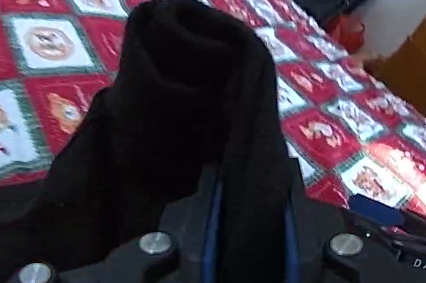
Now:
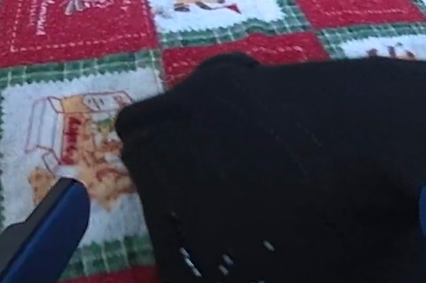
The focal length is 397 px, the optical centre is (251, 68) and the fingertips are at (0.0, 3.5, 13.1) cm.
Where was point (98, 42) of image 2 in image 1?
out of view
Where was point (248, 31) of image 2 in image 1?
[13, 171]
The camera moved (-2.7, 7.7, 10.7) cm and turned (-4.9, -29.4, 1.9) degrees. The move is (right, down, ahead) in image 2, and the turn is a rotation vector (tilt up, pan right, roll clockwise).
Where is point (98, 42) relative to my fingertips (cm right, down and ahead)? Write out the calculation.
Same point in image 1: out of view, so can't triangulate
Depth ~ 18.5 cm
Right of the camera ~ -7.5 cm
Down from the camera ~ -1.3 cm
Offset = (right, down, depth) - fingertips = (-7.5, -1.3, 18.5) - (0.0, 3.5, 13.1) = (-7.5, -4.8, 5.4) cm
Between the fingers? no
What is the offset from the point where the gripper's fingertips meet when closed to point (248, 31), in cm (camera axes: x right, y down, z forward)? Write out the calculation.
Same point in image 1: (13, 171)
Lens distortion: too large to triangulate
Depth ~ 21.1 cm
Right of the camera = (x - centre x) * depth / focal length = (248 - 251) * 21.1 / 397 = -0.2 cm
Down from the camera = (y - centre y) * depth / focal length = (31 - 68) * 21.1 / 397 = -2.0 cm
Offset = (right, down, depth) - fingertips = (-0.2, -2.0, 21.1) - (0.0, 3.5, 13.1) = (-0.2, -5.5, 8.0) cm
Between the fingers? no
